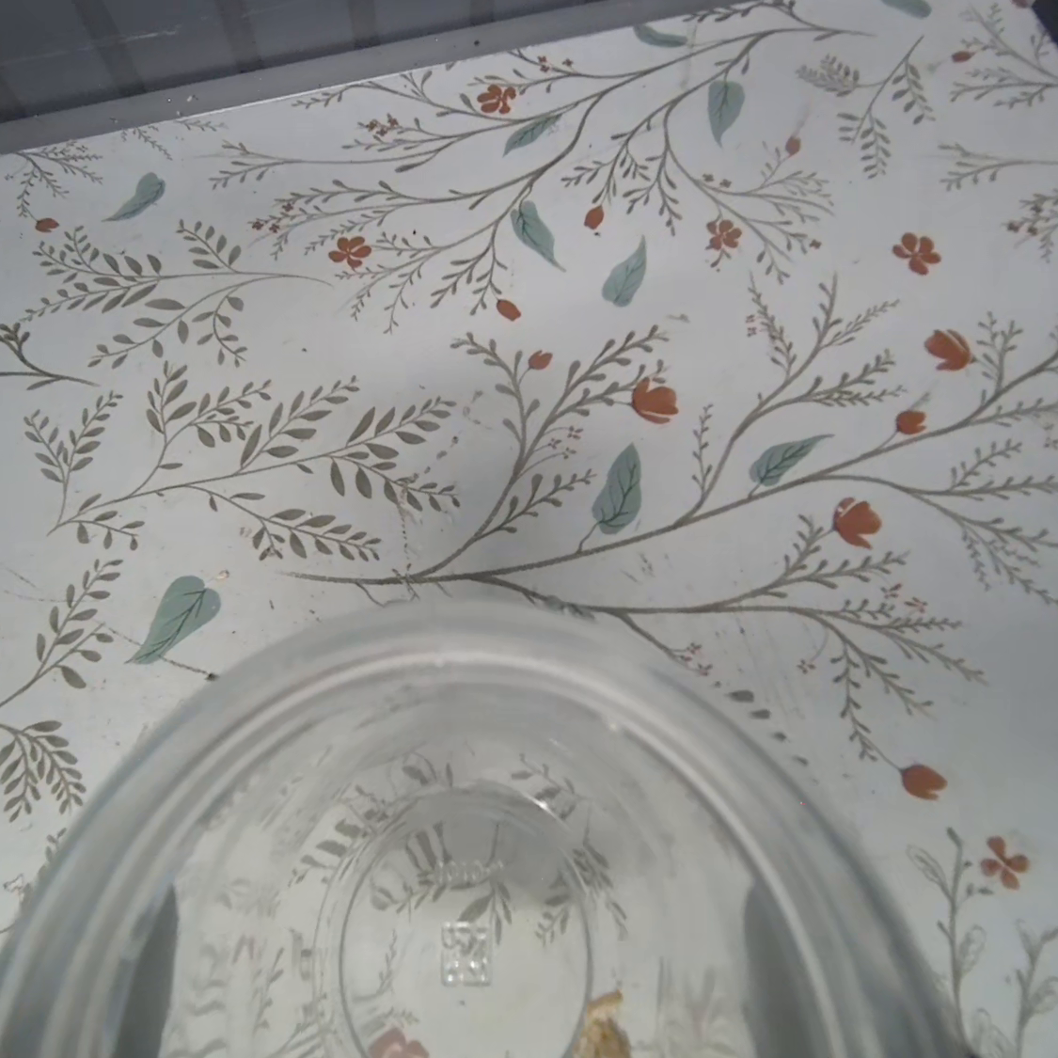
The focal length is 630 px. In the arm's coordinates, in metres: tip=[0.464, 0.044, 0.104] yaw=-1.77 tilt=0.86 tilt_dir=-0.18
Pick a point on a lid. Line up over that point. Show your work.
Lid: pixel (450, 883)
Where the gripper would land: (479, 878)
Error right in the image ≈ -0.008 m
Error up in the image ≈ -0.001 m
Image right, in the arm's axes = (cos(yaw), sin(yaw)) = (cos(-1.77), sin(-1.77)) = (-0.198, -0.980)
Image up, in the arm's axes = (-sin(yaw), cos(yaw)) = (0.980, -0.198)
Move = error right * image right + error up * image up = -0.008 * (-0.198, -0.980) + (-0.001) * (0.980, -0.198) = (0.001, 0.008) m
New position = tip + move = (0.464, 0.044) + (0.001, 0.008) = (0.465, 0.052) m
Length of the move = sqrt(0.001^2 + 0.008^2) = 0.008 m
Lined up before moving (within 0.02 m)? 0.008 < 0.02, so yes
